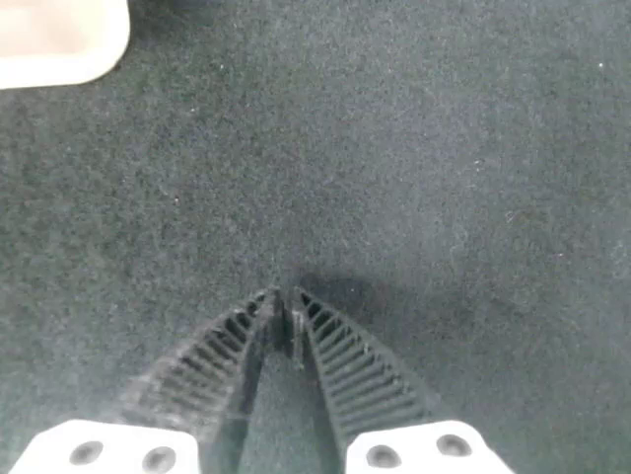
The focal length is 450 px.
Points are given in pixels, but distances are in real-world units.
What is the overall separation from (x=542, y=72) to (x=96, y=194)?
14.2 cm

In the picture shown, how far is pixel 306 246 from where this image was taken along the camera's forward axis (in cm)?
13.5

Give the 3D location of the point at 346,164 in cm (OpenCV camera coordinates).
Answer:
(1.1, -2.0, 13.6)

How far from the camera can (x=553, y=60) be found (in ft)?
0.469

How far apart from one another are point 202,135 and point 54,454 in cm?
8.9

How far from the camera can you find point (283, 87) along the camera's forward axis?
135mm

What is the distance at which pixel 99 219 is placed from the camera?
0.431 feet

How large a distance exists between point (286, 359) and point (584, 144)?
116mm

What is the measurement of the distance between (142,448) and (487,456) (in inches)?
2.26

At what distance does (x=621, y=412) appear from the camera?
0.146 meters

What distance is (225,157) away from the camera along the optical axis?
13.4 centimetres

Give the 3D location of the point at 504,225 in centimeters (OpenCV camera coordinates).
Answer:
(6.0, -0.2, 13.9)

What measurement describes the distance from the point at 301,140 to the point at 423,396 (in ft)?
0.261

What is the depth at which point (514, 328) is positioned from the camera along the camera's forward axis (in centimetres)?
14.0

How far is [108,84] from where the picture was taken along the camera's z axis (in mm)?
135

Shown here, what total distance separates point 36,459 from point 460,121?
0.132 m

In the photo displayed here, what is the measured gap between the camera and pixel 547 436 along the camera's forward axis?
0.142 meters

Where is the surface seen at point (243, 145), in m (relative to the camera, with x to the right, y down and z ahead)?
(-0.020, -0.025, 0.134)
